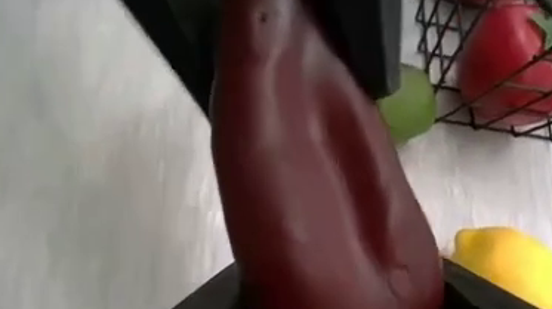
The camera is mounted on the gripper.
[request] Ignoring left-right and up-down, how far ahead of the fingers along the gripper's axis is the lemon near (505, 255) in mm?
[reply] ~108 millimeters
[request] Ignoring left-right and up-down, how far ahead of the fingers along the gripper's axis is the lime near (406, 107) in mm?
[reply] ~161 millimeters
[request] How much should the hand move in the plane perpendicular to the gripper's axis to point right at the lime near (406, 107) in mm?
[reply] right 48 millimeters, up 11 millimeters
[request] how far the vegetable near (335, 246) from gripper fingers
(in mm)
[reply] ~26 millimeters
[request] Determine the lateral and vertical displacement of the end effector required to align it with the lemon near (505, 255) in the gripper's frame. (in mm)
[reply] right 89 millimeters, down 50 millimeters
